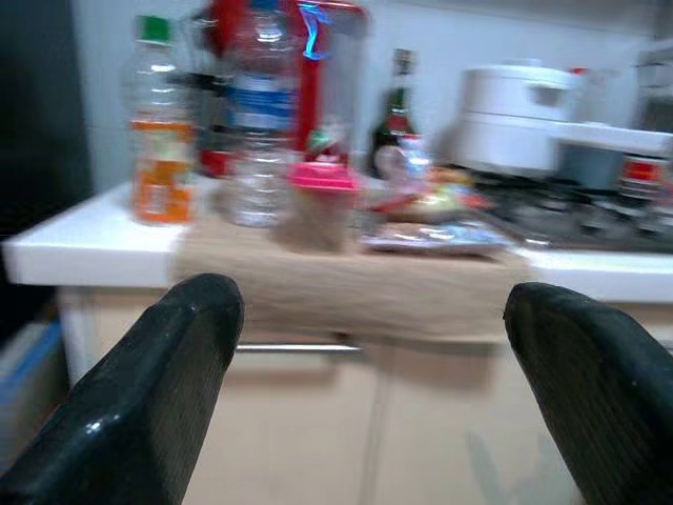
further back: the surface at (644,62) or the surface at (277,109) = the surface at (644,62)
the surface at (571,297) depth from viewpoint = 8.3 cm
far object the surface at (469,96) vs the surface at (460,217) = the surface at (469,96)
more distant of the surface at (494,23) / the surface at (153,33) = the surface at (494,23)
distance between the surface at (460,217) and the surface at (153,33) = 32.3 cm
